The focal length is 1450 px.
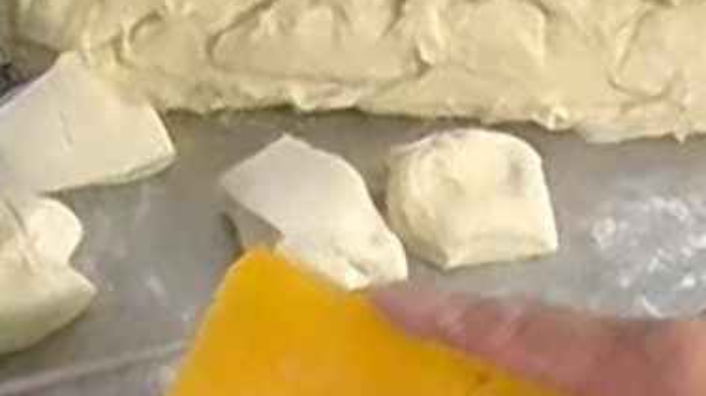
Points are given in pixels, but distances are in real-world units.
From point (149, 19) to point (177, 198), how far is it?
9.7cm

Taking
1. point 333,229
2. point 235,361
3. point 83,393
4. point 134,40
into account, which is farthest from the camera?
point 134,40

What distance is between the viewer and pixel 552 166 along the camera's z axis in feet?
2.548

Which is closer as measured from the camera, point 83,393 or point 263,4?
point 83,393

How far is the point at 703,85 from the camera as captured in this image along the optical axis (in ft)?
2.507

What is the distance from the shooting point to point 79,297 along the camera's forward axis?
710mm

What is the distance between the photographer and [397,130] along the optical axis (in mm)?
794

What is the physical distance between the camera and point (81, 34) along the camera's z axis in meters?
0.788

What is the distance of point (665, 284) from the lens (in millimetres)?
720

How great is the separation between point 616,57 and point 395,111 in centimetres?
12.3

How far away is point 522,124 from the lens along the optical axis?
78.2cm

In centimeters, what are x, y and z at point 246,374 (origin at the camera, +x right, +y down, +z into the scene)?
(-2.8, 4.8, 39.4)

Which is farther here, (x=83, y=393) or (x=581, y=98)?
(x=581, y=98)

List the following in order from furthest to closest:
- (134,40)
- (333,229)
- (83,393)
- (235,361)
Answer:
(134,40), (333,229), (83,393), (235,361)

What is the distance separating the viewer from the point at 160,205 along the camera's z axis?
0.768m

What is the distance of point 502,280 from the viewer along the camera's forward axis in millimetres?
723

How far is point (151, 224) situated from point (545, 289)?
206mm

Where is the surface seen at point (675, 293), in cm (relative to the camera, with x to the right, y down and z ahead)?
(16.1, 4.8, 71.8)

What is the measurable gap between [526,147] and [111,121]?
216 millimetres

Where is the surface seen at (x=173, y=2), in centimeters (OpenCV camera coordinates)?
(-9.6, -10.5, 78.5)

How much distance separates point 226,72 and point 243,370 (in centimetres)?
40.7

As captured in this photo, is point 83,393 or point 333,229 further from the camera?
point 333,229

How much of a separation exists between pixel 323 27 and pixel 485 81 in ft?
0.298
